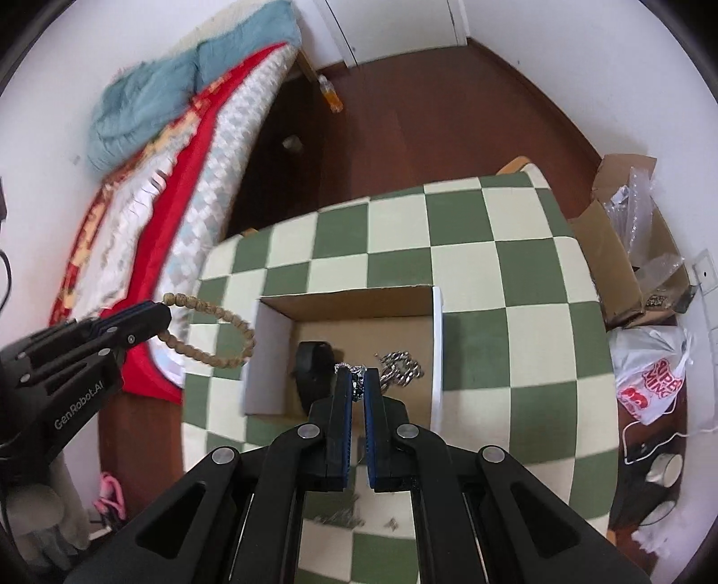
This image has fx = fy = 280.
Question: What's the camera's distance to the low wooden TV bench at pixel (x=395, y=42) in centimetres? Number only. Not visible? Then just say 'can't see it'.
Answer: can't see it

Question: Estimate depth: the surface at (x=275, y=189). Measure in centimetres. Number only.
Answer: 110.0

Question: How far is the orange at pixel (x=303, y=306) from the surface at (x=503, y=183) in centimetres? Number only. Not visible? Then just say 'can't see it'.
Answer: can't see it

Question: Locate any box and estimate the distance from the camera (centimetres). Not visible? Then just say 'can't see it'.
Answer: (x=350, y=298), 24.5 centimetres

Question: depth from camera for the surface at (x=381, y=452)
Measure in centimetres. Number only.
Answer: 7.0

